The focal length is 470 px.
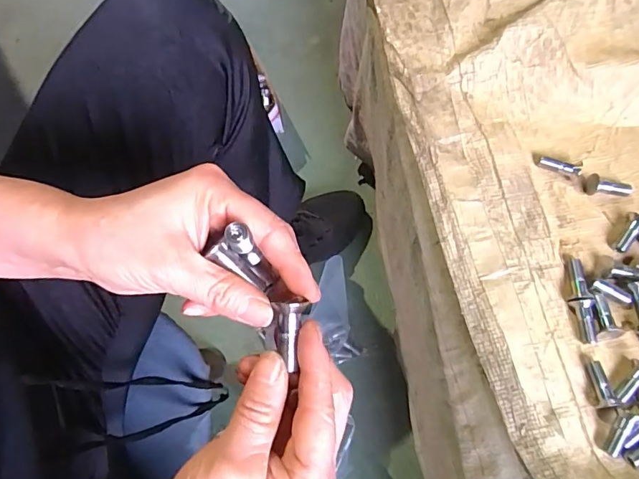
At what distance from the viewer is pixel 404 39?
44.5 cm

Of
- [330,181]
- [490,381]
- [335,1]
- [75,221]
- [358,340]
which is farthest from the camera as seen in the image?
[335,1]

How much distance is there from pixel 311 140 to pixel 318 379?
0.628m

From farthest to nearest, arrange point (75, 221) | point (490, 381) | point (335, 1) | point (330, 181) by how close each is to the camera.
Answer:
point (335, 1)
point (330, 181)
point (490, 381)
point (75, 221)

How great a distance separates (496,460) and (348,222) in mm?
405

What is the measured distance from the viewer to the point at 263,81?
28.99 inches

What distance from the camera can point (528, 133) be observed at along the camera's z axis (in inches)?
17.18

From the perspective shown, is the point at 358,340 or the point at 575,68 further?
the point at 358,340

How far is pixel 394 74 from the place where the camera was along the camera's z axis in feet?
1.464

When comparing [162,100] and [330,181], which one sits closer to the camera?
[162,100]

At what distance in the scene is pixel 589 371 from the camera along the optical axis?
0.365 metres

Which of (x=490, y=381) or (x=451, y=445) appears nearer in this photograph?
(x=490, y=381)

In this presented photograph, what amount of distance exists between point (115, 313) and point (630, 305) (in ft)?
1.424

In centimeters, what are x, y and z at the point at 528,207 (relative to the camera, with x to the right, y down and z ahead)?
(18.1, -2.8, 40.1)

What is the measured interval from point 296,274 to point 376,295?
48.1cm

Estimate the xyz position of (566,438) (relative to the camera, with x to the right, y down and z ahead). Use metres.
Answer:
(0.183, 0.147, 0.342)

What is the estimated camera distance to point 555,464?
1.080 ft

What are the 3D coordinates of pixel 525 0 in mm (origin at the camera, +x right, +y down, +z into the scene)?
(196, -228, 443)

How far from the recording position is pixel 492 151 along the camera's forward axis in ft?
1.339

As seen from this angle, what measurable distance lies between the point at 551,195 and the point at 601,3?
192 mm

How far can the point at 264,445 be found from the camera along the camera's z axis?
0.208 m

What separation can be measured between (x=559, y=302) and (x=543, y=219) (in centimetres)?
7.2

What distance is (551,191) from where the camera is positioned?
16.44 inches
